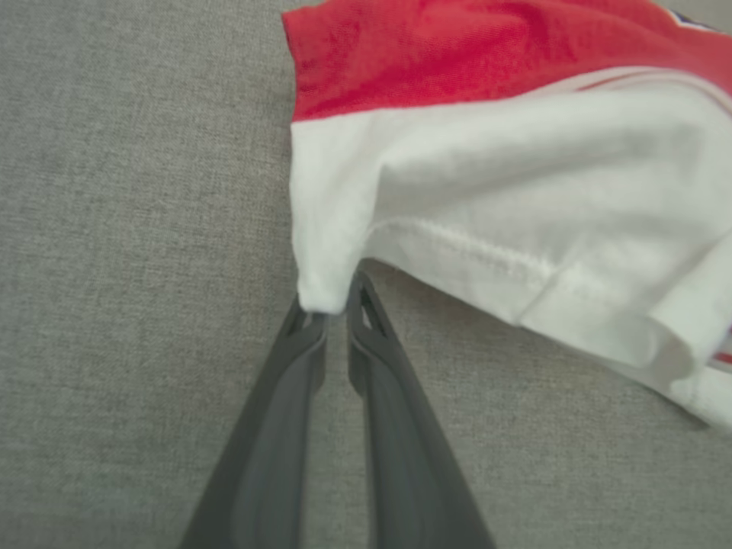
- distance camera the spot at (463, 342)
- 13.5 cm
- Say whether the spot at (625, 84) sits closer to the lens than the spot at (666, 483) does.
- yes
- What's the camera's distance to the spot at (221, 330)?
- 11.1 cm
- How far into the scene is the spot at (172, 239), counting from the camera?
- 11.2 cm
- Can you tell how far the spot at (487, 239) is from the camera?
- 9.9 cm
